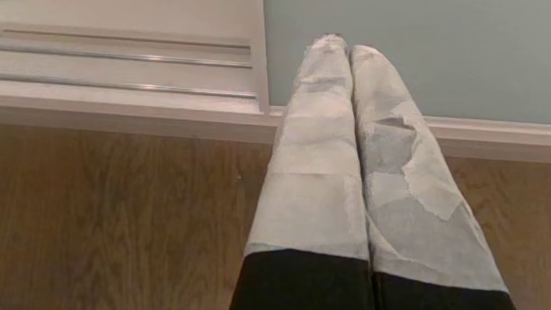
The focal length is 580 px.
Input: What is the depth value of point (x=85, y=194)? Report lengths in cm. Round it.
Output: 72 cm
Input: What is the depth value of point (x=86, y=279)? Report lengths in cm. Round it.
Output: 69 cm
Input: What is the depth value of point (x=183, y=65)? Report lengths in cm. Round it.
Output: 71 cm
